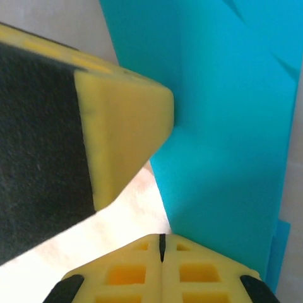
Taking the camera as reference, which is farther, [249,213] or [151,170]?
[151,170]

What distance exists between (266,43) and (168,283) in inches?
2.66

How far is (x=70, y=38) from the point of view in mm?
108

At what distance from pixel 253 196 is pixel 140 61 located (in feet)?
0.196

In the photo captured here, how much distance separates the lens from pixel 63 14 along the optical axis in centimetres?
10.8

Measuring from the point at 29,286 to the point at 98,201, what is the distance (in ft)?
0.478

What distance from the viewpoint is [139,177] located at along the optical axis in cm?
10.1

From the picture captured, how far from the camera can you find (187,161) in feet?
0.278

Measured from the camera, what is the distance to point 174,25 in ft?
0.261

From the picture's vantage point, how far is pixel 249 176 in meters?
0.073

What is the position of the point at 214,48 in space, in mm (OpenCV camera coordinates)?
(19, -31, 73)

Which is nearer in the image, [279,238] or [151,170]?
[279,238]

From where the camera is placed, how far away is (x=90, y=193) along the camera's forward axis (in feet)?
0.200

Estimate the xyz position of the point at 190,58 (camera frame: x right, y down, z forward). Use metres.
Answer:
(0.012, -0.029, 0.078)

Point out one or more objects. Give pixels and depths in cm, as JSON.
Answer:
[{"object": "paper plane", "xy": [231, 126], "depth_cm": 7.4}]

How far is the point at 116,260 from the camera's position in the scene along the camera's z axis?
2.82 inches

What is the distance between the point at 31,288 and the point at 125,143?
0.511 ft
